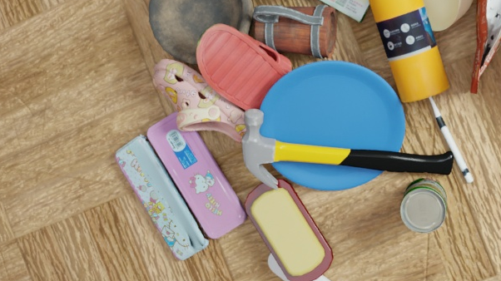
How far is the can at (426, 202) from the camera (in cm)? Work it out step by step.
Endpoints: (423, 178), (423, 233)
Actual size ≈ 8.2 cm
Size in the image = 233 - 178 = 55 px
Focal length ≈ 760 px
Distance = focal length · actual size / size in the image = 760 · 8.2 / 55 = 113.3 cm
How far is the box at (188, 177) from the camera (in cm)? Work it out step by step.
Endpoints: (151, 127), (219, 237)
Actual size ≈ 21.1 cm
Size in the image = √((219 - 151)² + (237 - 127)²) = 129 px
Distance = focal length · actual size / size in the image = 760 · 21.1 / 129 = 124.3 cm
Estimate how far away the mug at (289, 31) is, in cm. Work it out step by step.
Endpoints: (252, 27), (336, 32)
Actual size ≈ 12.7 cm
Size in the image = √((336 - 252)² + (32 - 27)²) = 84 px
Distance = focal length · actual size / size in the image = 760 · 12.7 / 84 = 114.9 cm
